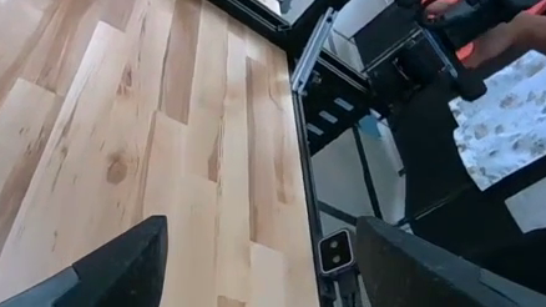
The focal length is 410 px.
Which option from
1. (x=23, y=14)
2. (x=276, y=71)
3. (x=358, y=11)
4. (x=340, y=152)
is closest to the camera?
(x=23, y=14)

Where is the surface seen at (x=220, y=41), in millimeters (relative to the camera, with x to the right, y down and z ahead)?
(-84, -173, 628)

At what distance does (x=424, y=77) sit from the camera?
82.5 cm

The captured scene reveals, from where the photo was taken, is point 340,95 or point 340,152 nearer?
point 340,95

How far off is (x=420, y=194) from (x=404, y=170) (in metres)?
0.311

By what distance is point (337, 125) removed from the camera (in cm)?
89.8

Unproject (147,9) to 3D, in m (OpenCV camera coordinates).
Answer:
(-0.174, -0.199, 0.548)

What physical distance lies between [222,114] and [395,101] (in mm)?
480

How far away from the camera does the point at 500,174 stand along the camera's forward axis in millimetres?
2160

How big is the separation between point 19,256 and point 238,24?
0.541 m

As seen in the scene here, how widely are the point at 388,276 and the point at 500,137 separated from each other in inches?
100.66

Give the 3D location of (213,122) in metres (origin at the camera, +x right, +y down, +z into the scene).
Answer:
(-0.075, -0.038, 0.504)

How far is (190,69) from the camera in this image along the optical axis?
21.09 inches

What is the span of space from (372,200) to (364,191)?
7.1 centimetres

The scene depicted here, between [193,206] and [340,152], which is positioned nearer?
[193,206]

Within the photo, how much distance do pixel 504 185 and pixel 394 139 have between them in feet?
3.725

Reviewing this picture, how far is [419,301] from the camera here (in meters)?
0.080

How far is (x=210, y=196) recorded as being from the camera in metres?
0.427

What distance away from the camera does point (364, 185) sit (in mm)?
2645

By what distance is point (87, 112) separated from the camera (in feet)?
1.248

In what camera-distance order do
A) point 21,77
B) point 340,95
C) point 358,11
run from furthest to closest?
point 358,11 > point 340,95 > point 21,77

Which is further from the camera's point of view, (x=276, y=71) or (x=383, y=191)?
(x=383, y=191)

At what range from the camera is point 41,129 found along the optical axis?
337mm
